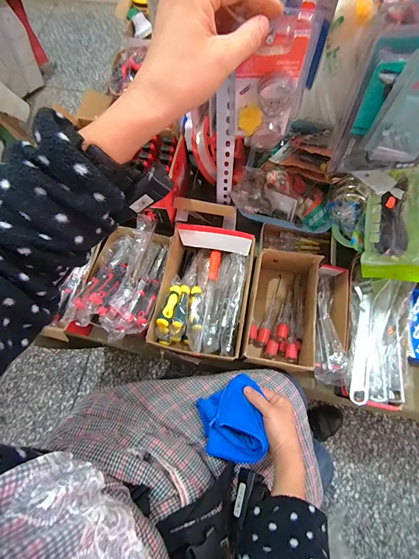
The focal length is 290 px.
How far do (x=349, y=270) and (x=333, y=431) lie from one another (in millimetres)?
610

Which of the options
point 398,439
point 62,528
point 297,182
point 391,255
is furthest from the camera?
point 398,439

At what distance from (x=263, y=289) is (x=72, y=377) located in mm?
785

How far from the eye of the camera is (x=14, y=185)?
0.761 ft

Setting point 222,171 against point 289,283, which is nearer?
point 222,171

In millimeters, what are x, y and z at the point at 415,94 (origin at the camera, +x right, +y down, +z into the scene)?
(199, -178, 284)

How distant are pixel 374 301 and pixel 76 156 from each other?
0.588 metres

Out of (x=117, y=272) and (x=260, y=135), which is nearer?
(x=260, y=135)

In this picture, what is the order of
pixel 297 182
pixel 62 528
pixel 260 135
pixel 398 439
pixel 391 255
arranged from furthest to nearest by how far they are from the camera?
pixel 398 439
pixel 297 182
pixel 391 255
pixel 260 135
pixel 62 528

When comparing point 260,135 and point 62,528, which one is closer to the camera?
point 62,528

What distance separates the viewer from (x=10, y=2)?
1158mm

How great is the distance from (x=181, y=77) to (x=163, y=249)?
45.1 cm

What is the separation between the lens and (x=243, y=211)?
2.126 ft

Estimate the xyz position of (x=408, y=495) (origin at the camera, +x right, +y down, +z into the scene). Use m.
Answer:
(0.614, 0.666, 0.904)

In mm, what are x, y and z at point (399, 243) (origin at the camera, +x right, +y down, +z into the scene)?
(373, -71, 577)

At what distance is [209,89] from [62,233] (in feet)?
0.565

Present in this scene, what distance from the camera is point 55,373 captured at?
3.448ft

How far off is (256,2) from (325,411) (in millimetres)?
1051

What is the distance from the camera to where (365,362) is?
0.550 m

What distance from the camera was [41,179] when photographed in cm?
23.3

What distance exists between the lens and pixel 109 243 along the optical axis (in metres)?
0.640

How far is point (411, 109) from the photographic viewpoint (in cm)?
29.4

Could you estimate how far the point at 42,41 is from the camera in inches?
60.65
